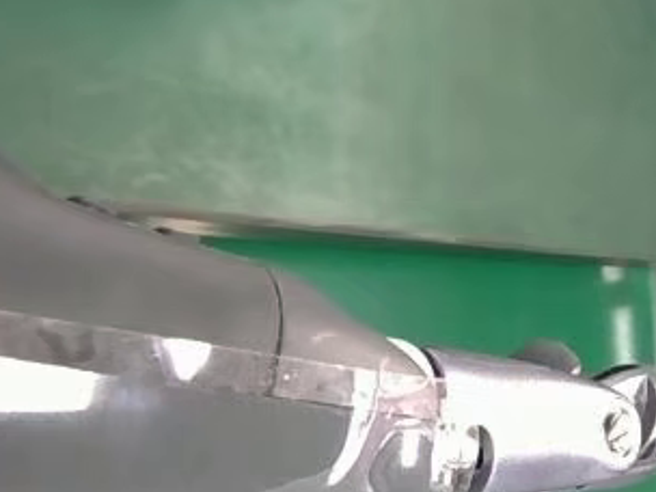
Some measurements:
3D distance between the spot at pixel (48,171) and the spot at pixel (175,16): 7.8 cm
sensor-to-spot at pixel (175,16) distance: 35.5 cm
the spot at pixel (616,42)–the spot at pixel (512,169) distance: 15.3 cm
closer to camera (the spot at pixel (292,42) vs the spot at pixel (616,42)): the spot at pixel (292,42)
line length the spot at pixel (301,42) to the spot at pixel (434,152): 9.1 cm
